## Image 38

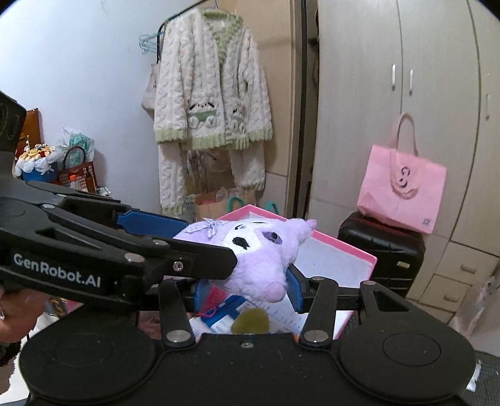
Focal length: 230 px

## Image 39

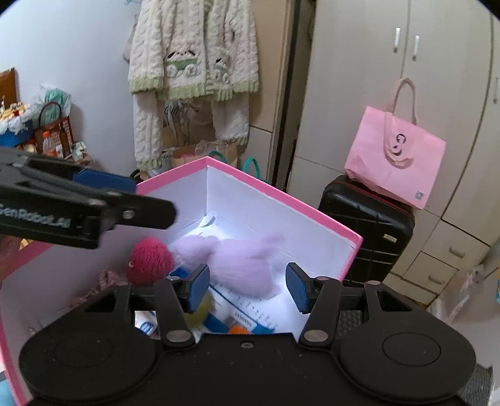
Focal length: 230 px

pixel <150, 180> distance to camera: 23 cm
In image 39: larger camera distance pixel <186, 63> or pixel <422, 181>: pixel <186, 63>
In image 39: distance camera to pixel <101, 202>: 8 cm
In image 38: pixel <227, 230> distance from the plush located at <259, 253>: 3 cm
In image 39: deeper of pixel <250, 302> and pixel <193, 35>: pixel <193, 35>
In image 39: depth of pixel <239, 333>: 18 cm
